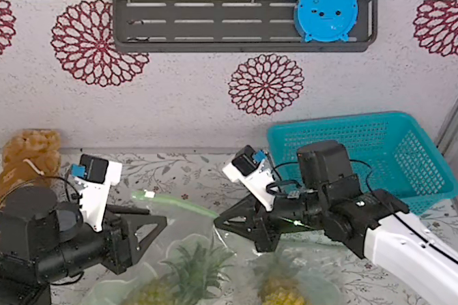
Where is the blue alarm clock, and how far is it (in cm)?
(326, 7), 90.2 cm
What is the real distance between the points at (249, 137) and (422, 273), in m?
0.76
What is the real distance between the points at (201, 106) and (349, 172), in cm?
58.0
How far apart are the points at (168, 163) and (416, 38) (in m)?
0.60
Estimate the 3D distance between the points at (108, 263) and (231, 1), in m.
0.59
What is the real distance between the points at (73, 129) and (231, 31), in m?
0.46
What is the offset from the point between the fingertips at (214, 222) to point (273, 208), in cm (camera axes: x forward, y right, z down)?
-7.4, 7.9, -2.3
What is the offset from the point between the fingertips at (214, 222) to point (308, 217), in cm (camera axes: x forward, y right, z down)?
-8.7, 12.5, -1.1
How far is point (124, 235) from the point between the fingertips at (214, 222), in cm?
20.3
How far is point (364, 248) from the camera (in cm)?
61.4
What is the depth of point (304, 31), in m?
0.91
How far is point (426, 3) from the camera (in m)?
0.99
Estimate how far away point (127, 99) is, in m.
1.16
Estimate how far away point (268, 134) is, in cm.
113.4
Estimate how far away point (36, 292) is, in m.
0.56
